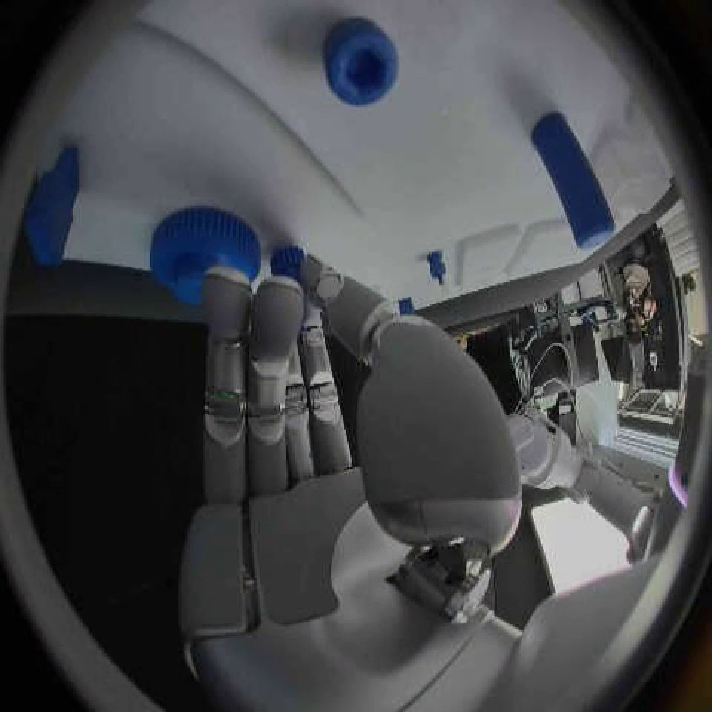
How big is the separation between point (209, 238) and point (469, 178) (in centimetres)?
12.6

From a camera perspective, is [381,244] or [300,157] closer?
[300,157]

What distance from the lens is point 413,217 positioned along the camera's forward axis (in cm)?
10.6

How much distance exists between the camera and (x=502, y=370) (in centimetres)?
222.0

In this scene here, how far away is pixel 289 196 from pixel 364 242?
5.9cm

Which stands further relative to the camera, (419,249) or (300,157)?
(419,249)

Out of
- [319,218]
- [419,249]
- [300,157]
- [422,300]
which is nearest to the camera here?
[300,157]

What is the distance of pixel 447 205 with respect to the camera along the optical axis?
96 millimetres

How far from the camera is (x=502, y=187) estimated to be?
0.254 feet

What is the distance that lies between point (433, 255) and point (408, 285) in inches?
2.47

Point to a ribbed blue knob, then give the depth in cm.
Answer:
(205, 245), 7.1 cm

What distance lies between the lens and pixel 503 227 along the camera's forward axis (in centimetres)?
11.4

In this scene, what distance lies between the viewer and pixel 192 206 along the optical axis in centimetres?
6.4

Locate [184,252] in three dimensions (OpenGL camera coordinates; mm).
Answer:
(-76, 38, -70)

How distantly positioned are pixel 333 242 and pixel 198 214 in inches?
3.09

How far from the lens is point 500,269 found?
186 mm

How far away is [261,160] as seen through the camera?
2.33 inches

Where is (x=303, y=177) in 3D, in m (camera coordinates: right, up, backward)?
(-0.020, 0.061, -0.071)
